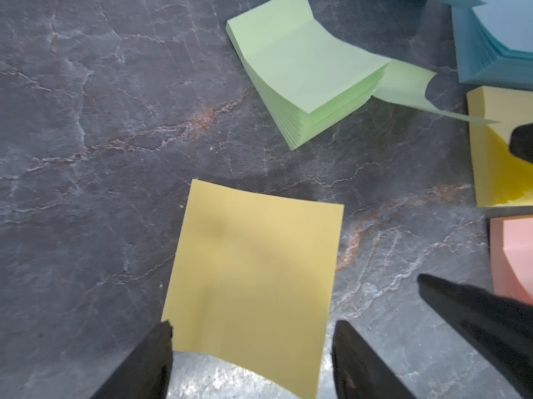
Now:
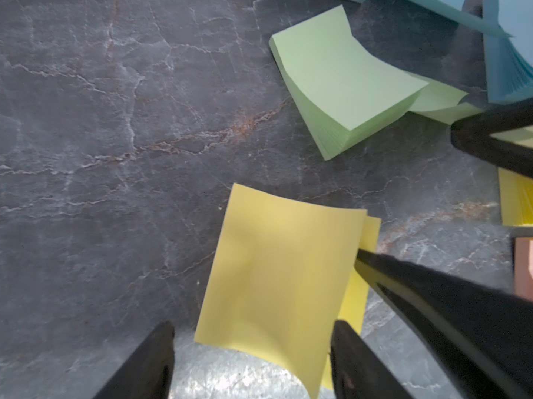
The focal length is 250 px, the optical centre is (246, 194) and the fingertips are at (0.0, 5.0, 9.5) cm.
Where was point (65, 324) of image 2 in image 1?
[18, 338]
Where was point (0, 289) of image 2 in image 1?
out of view
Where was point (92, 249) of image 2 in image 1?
[44, 257]
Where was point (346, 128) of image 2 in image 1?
[305, 112]
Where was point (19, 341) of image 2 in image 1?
out of view
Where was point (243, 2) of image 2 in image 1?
out of view
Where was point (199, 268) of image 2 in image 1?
[162, 270]
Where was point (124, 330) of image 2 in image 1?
[83, 340]
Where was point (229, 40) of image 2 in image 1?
[184, 29]
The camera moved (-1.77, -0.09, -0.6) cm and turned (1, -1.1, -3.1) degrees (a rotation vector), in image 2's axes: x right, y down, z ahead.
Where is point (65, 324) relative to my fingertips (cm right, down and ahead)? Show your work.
Same point in image 1: (18, 338)
Lens distortion: small
Corrected for the turn = (18, 338) rotated by (-1, 1.1, 3.1) degrees = (17, 329)
Shift in x = 17 - 65 = -48 px
Pixels from centre = 17 - 246 = -229 px
Depth = (focal length * move right - pixels from centre * move ahead) / shift = (250 * (-1.77) - (-229) * (-0.6)) / (-48) = (-442.5 - 137.4) / (-48) = -579.9 / (-48) = 12.1 cm
Right of the camera ≈ -8.8 cm
Down from the camera ≈ 5.9 cm
Offset = (right, down, depth) - fingertips = (-8.8, 5.9, 12.1) - (0.0, 5.0, 9.5) = (-8.8, 0.9, 2.6) cm
Is that point where the fingertips would close? no
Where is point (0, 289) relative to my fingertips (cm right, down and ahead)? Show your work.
Same point in image 1: out of view, so can't triangulate
Estimated depth ≈ 11.8 cm
Right of the camera ≈ -11.6 cm
Down from the camera ≈ 4.2 cm
Offset = (right, down, depth) - fingertips = (-11.6, 4.2, 11.8) - (0.0, 5.0, 9.5) = (-11.6, -0.8, 2.3) cm
Is that point where the fingertips would close? no
